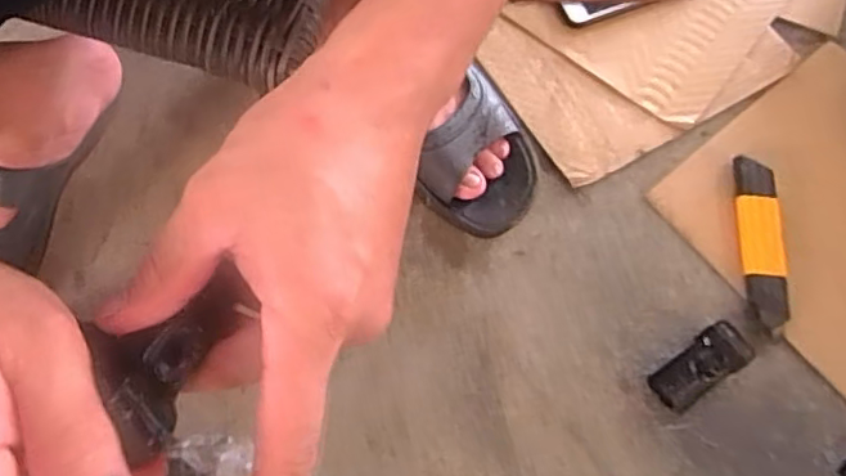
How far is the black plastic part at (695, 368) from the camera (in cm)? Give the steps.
Edges: (659, 402), (742, 332)
True size ≈ 8.6 cm
Size in the image = sqrt((742 - 659)^2 + (402 - 332)^2) = 109 px
Focal length ≈ 720 px
Distance from the camera = focal length * true size / size in the image = 720 * 8.6 / 109 = 56.8 cm
